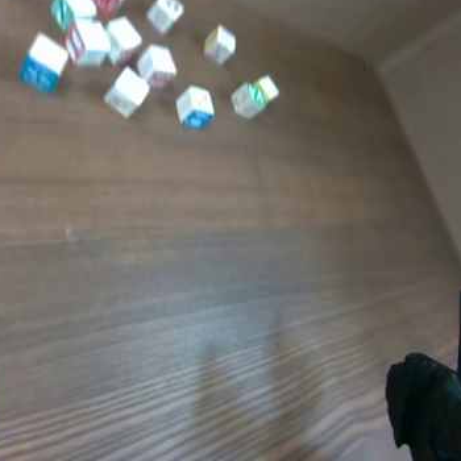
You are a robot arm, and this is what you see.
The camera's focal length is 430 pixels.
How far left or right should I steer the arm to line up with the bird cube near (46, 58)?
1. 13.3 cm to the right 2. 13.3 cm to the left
2
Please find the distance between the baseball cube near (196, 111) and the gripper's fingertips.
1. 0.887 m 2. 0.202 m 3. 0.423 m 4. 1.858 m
3
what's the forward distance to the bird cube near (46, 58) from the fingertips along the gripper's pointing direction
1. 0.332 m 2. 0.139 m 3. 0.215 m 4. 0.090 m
1
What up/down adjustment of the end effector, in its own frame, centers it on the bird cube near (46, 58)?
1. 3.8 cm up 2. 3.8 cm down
1
